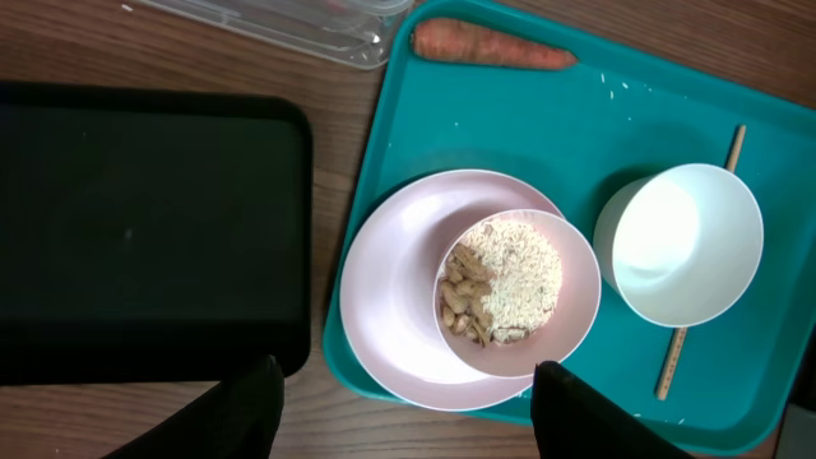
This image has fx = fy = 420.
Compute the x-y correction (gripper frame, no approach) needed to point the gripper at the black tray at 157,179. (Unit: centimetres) 17.5 cm to the left and 2.2 cm down
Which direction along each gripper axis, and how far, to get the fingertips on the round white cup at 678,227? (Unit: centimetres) 22.1 cm to the right, 7.3 cm down and 23.3 cm forward
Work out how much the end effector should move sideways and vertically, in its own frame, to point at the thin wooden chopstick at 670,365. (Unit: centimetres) 22.8 cm to the right and 19.0 cm down
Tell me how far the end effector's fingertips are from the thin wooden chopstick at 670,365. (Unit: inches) 14.1 in
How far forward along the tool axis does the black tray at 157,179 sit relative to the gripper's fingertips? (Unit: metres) 0.203 m
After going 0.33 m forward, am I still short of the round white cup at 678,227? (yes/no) no
